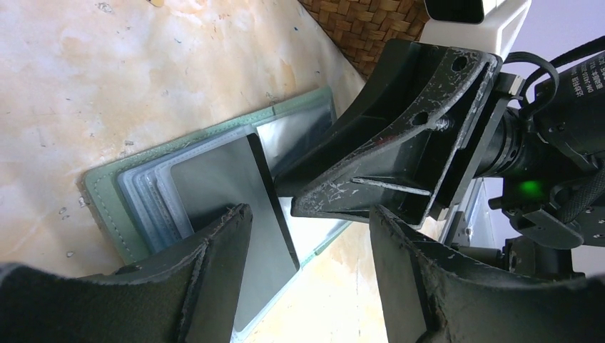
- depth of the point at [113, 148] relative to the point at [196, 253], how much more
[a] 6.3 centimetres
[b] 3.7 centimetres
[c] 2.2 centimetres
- b
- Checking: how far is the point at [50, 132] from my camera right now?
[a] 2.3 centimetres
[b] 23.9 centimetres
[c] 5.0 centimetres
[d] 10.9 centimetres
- d
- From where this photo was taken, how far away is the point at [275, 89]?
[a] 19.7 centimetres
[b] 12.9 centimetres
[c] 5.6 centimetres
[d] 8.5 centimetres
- a
